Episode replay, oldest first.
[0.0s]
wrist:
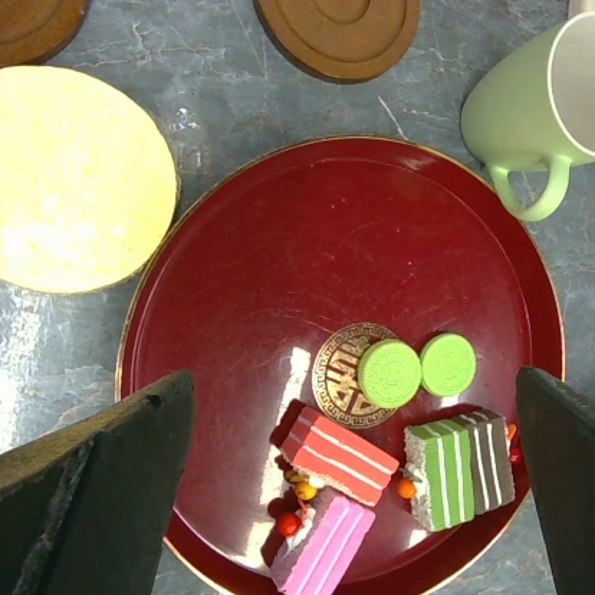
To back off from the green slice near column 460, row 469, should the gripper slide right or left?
Left
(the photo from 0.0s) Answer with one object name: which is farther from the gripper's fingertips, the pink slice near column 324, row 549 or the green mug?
The green mug
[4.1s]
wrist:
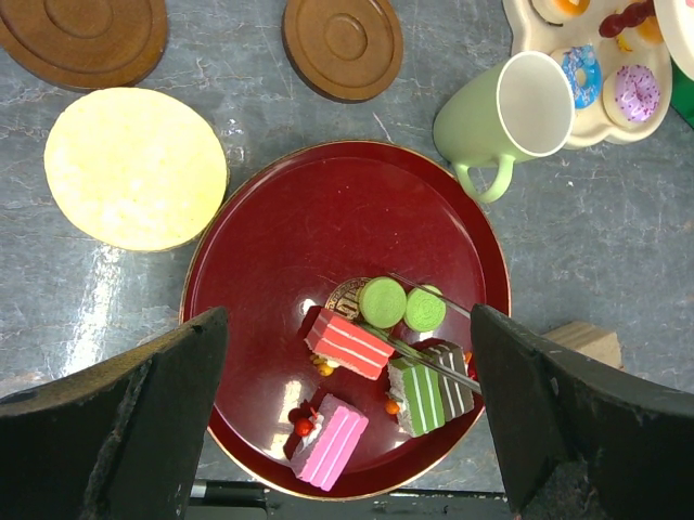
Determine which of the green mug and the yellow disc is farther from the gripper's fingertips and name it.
The green mug
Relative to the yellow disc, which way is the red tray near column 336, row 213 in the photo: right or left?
Right
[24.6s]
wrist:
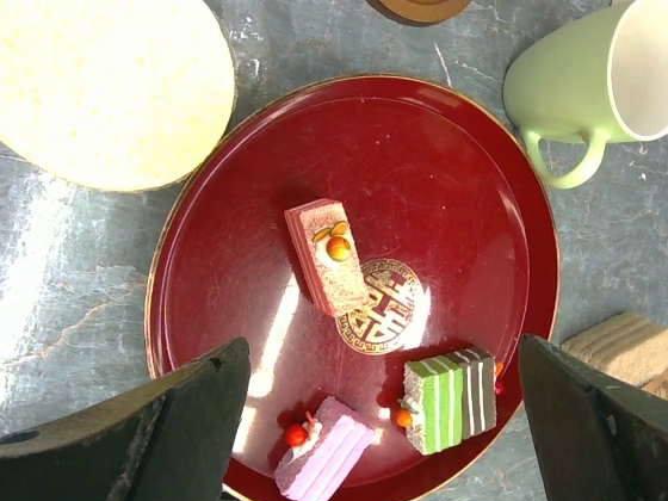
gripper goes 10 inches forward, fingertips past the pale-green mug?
Yes
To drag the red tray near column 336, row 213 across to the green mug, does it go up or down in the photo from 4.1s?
Up
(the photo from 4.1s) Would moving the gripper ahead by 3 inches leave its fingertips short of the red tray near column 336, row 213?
Yes
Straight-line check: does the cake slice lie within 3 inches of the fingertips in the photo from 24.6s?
No
